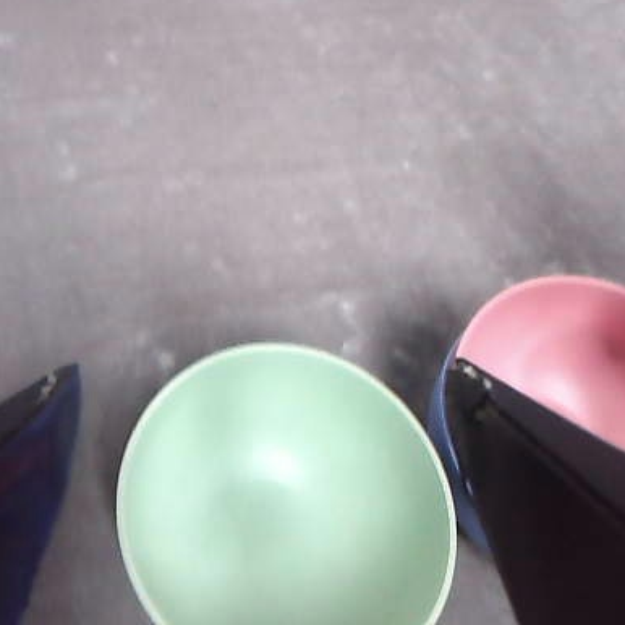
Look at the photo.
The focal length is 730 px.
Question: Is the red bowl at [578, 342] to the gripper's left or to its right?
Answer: Right.

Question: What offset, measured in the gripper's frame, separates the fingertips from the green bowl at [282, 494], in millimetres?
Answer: Right 9 millimeters, then down 190 millimeters, then forward 200 millimeters.

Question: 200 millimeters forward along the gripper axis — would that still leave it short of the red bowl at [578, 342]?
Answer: Yes.

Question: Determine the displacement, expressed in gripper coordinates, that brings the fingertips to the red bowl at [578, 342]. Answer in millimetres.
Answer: Right 181 millimeters, then down 134 millimeters, then forward 263 millimeters.

